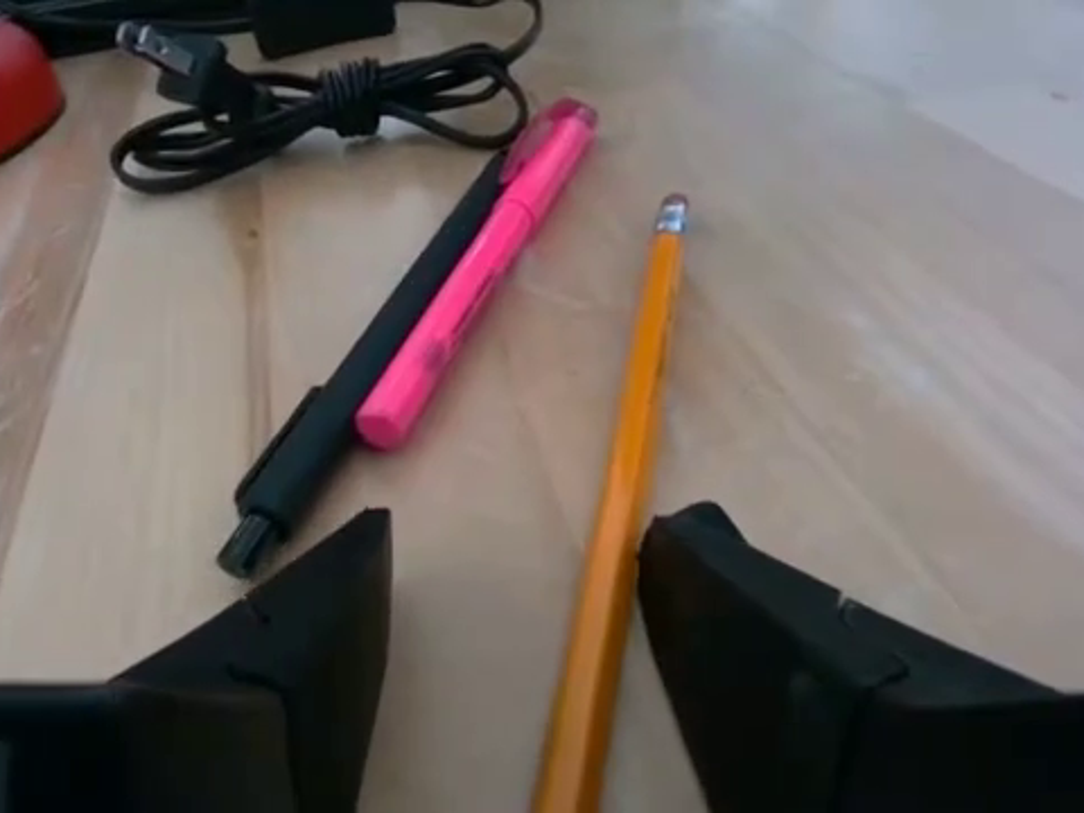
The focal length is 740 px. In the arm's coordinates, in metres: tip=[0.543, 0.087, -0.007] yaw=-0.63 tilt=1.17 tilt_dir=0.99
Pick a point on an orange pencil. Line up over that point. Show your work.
Orange pencil: pixel (622, 497)
Spot straight below the gripper: (516, 555)
Offset right in the image: about 0.017 m
Offset up in the image: about 0.007 m
Image right, in the arm's axes = (cos(yaw), sin(yaw)) = (cos(-0.63), sin(-0.63)) = (0.808, -0.589)
Image up, in the arm's axes = (-sin(yaw), cos(yaw)) = (0.589, 0.808)
Move = offset right * image right + offset up * image up = 0.017 * (0.808, -0.589) + 0.007 * (0.589, 0.808) = (0.018, -0.004) m
Goal = tip + move = (0.543, 0.087) + (0.018, -0.004) = (0.561, 0.083) m
Distance to move = sqrt(0.018^2 + (-0.004)^2) = 0.018 m
Lined up before the move (within 0.02 m)? 0.018 < 0.02, so yes
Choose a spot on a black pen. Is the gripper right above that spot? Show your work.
Black pen: pixel (376, 364)
Spot straight below the gripper: (516, 555)
Offset right in the image: about -0.022 m
Offset up in the image: about 0.039 m
Image right, in the arm's axes = (cos(yaw), sin(yaw)) = (cos(-0.63), sin(-0.63)) = (0.808, -0.589)
Image up, in the arm's axes = (-sin(yaw), cos(yaw)) = (0.589, 0.808)
Move = offset right * image right + offset up * image up = -0.022 * (0.808, -0.589) + 0.039 * (0.589, 0.808) = (0.005, 0.044) m
Goal = tip + move = (0.543, 0.087) + (0.005, 0.044) = (0.548, 0.131) m
Distance to move = sqrt(0.005^2 + 0.044^2) = 0.044 m
Lined up (within 0.02 m)? 0.044 >= 0.02, so no
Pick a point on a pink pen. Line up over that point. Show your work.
Pink pen: pixel (475, 272)
Spot straight below the gripper: (516, 555)
Offset right in the image: about -0.003 m
Offset up in the image: about 0.067 m
Image right, in the arm's axes = (cos(yaw), sin(yaw)) = (cos(-0.63), sin(-0.63)) = (0.808, -0.589)
Image up, in the arm's axes = (-sin(yaw), cos(yaw)) = (0.589, 0.808)
Move = offset right * image right + offset up * image up = -0.003 * (0.808, -0.589) + 0.067 * (0.589, 0.808) = (0.037, 0.056) m
Goal = tip + move = (0.543, 0.087) + (0.037, 0.056) = (0.580, 0.143) m
Distance to move = sqrt(0.037^2 + 0.056^2) = 0.067 m
Lined up before the move (within 0.02 m)? 0.067 >= 0.02, so no
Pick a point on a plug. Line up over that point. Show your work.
Plug: pixel (188, 66)
Spot straight below the gripper: (516, 555)
Offset right in the image: about -0.077 m
Offset up in the image: about 0.142 m
Image right, in the arm's axes = (cos(yaw), sin(yaw)) = (cos(-0.63), sin(-0.63)) = (0.808, -0.589)
Image up, in the arm's axes = (-sin(yaw), cos(yaw)) = (0.589, 0.808)
Move = offset right * image right + offset up * image up = -0.077 * (0.808, -0.589) + 0.142 * (0.589, 0.808) = (0.021, 0.160) m
Goal = tip + move = (0.543, 0.087) + (0.021, 0.160) = (0.564, 0.247) m
Distance to move = sqrt(0.021^2 + 0.160^2) = 0.161 m
Lined up before the move (within 0.02 m)? 0.161 >= 0.02, so no
